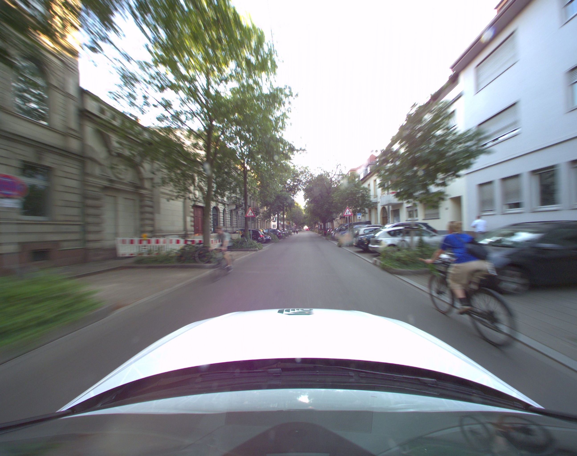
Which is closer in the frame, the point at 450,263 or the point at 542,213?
the point at 450,263

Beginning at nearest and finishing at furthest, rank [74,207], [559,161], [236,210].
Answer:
[559,161]
[74,207]
[236,210]

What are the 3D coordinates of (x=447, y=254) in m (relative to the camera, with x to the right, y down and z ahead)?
(2.46, 0.44, 3.43)

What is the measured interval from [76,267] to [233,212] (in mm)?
22031

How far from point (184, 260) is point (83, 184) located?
5965mm

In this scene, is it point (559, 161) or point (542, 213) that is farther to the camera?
point (542, 213)

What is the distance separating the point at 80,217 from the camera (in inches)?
385

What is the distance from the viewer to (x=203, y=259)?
958 cm

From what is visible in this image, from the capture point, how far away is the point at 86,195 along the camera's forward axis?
999 cm

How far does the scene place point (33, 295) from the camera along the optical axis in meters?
3.22

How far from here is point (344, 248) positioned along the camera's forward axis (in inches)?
641

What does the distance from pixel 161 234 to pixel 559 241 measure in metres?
18.0

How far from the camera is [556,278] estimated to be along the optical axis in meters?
4.49

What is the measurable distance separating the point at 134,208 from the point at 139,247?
2.40 m

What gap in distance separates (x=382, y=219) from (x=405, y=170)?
70.5 ft

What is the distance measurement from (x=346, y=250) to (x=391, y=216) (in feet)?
39.6

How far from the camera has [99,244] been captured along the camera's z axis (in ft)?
34.4

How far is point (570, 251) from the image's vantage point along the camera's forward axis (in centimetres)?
455

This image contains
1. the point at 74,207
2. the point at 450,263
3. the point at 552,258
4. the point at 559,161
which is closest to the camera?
the point at 450,263

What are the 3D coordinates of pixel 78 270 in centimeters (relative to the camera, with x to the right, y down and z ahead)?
(-817, 166, 824)

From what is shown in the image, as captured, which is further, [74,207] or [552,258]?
[74,207]

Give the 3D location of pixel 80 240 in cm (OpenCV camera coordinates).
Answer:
(-961, 60, 977)

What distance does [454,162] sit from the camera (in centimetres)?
783
